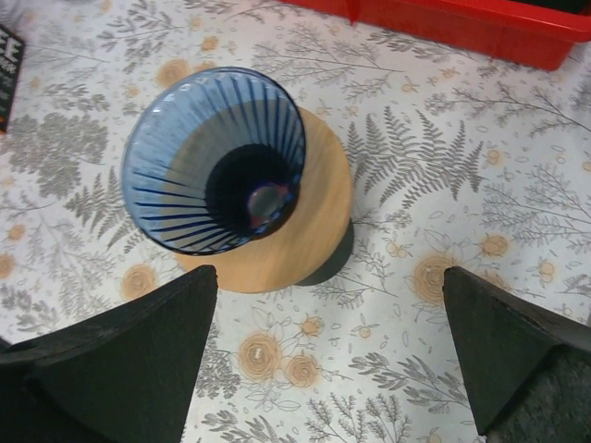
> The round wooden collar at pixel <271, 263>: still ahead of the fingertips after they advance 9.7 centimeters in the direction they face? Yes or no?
no
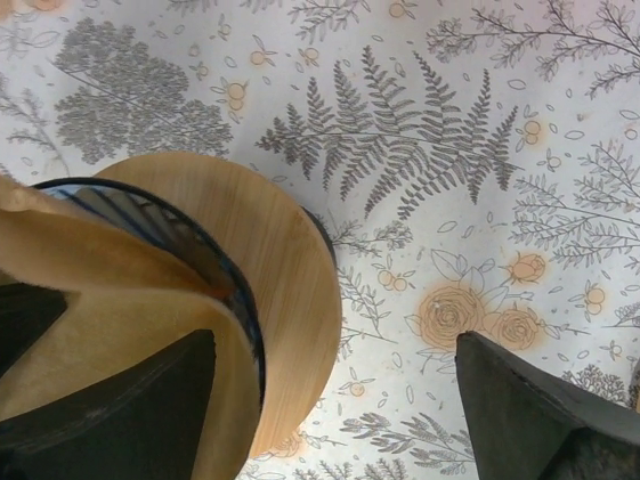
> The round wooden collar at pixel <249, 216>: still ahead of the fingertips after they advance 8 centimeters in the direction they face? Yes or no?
no
